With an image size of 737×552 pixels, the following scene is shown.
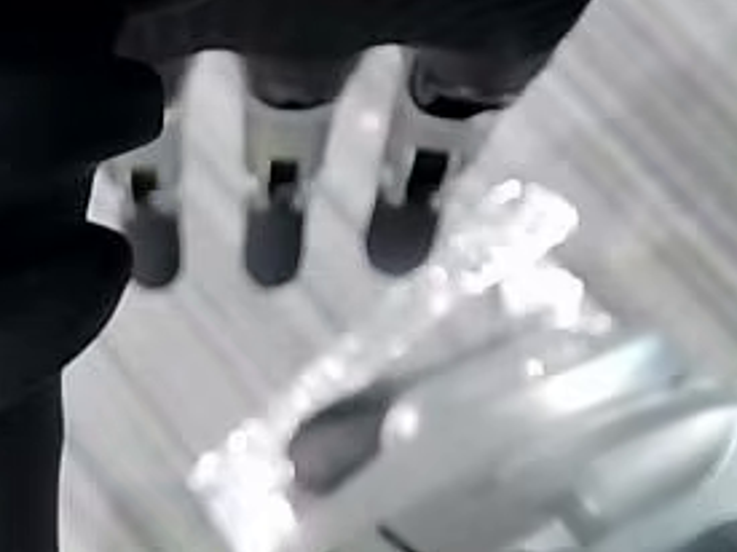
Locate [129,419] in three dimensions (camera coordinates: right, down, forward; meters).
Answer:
(-0.171, 0.104, 0.565)

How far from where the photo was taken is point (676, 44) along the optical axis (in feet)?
2.132

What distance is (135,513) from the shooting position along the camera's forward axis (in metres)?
0.557

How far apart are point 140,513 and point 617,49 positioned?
1.542 feet

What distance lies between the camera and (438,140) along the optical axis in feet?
0.523

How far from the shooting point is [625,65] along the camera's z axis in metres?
0.646

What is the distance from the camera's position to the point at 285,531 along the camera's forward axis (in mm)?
569

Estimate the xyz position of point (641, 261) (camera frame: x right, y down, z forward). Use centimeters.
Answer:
(18.0, -0.7, 62.7)

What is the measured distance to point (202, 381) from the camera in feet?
1.887

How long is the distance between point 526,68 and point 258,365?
0.466m

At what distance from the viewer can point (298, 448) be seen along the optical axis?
57.8cm

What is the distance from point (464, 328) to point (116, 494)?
278mm

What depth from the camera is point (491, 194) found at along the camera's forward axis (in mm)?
627

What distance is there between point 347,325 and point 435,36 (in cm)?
48.3

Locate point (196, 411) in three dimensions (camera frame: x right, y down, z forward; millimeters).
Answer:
(-122, 97, 571)

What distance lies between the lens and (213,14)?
110 mm
